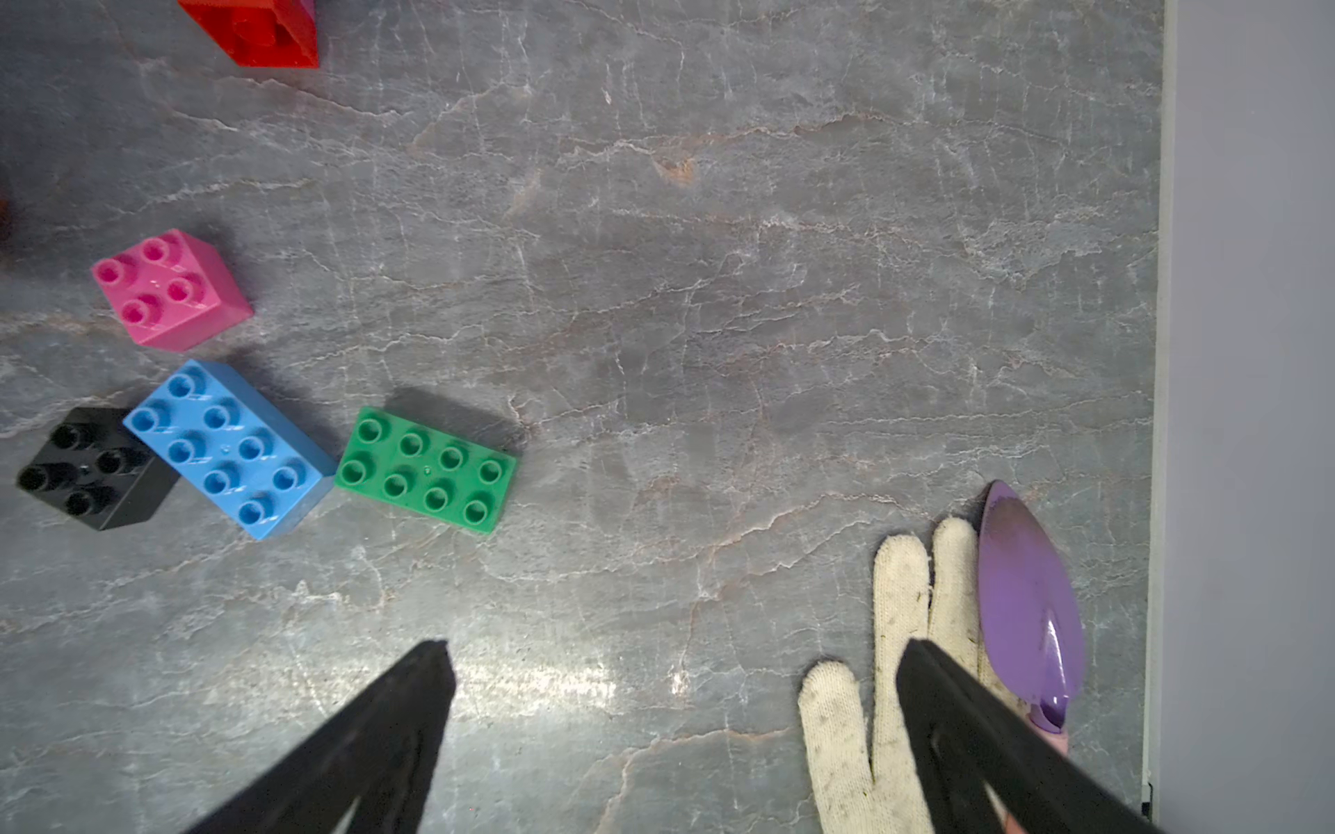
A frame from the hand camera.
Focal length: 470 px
| distant one of the white glove, the green brick | The white glove |
| the lego located at (206,421) range from camera | 7 in |
